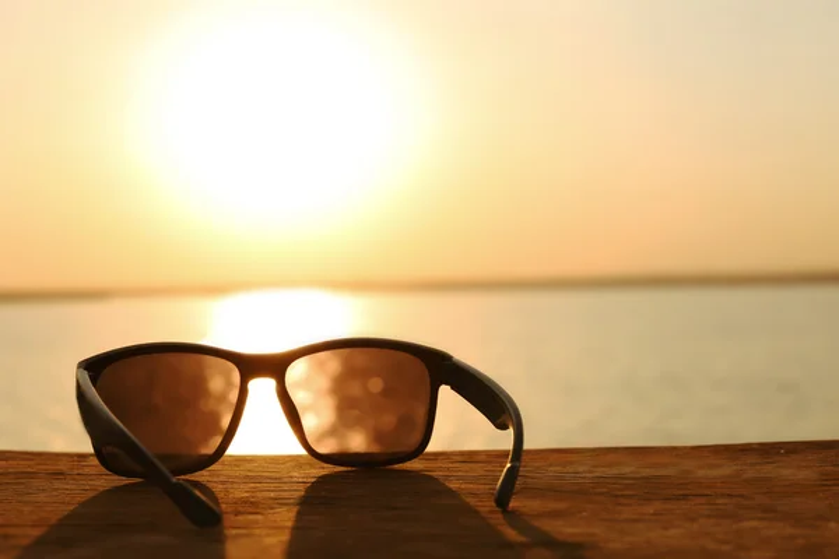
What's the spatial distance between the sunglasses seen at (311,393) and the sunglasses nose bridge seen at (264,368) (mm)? 21 millimeters
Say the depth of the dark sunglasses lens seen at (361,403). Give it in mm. 481 millimeters
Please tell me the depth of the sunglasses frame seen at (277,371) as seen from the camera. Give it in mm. 481 millimeters
